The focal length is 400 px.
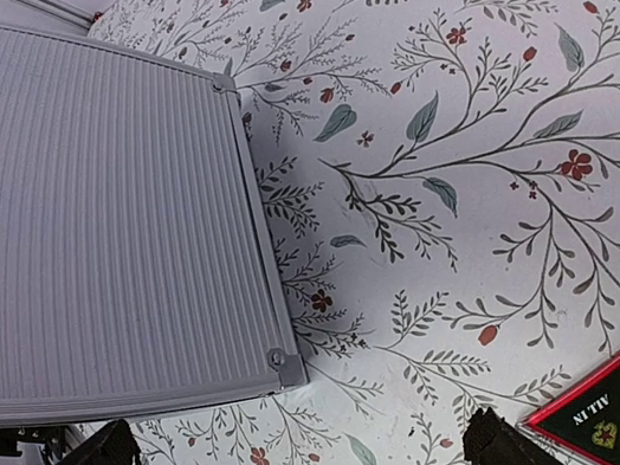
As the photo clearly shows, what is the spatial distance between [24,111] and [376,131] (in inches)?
7.68

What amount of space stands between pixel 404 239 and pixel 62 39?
0.743 ft

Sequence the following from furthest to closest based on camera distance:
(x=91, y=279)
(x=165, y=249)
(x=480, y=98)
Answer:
1. (x=480, y=98)
2. (x=165, y=249)
3. (x=91, y=279)

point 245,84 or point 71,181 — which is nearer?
point 71,181

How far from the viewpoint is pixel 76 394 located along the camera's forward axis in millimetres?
121

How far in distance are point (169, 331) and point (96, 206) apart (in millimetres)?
64

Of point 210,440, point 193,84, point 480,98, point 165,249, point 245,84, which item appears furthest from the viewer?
point 245,84

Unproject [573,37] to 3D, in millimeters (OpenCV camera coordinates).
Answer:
(144, -106, 170)

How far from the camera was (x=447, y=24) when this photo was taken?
8.59 inches

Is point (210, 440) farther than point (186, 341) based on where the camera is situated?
Yes

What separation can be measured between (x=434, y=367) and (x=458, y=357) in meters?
0.01

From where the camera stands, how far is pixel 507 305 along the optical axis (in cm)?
17.7

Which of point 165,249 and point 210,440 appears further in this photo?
point 210,440

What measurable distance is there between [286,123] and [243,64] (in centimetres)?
9.2

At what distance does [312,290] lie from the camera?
24.7 cm

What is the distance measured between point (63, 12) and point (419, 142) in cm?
85.1

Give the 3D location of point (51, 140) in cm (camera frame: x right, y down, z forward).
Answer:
(-12.0, -4.4, 15.8)

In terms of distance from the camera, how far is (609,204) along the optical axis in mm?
153

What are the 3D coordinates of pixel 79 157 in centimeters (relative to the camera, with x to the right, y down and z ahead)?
(-10.7, -3.5, 16.5)

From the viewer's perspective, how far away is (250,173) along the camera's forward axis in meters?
0.23

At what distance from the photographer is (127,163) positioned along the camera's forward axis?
0.594 feet

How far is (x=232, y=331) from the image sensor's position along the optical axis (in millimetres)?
178

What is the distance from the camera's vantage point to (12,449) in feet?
0.76
